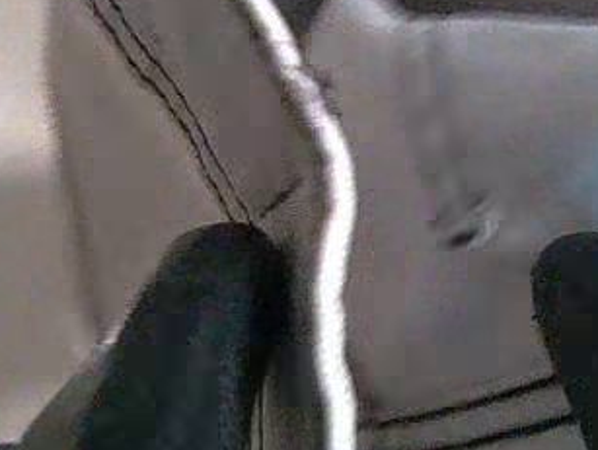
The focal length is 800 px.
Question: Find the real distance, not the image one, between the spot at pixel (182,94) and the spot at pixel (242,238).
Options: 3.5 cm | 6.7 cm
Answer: 3.5 cm

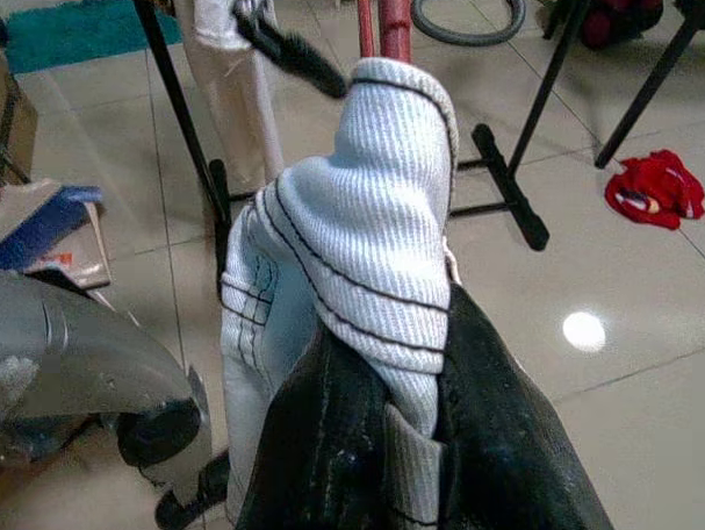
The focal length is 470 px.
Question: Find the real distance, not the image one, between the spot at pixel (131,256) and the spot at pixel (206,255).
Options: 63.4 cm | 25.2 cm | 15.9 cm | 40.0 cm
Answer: 15.9 cm

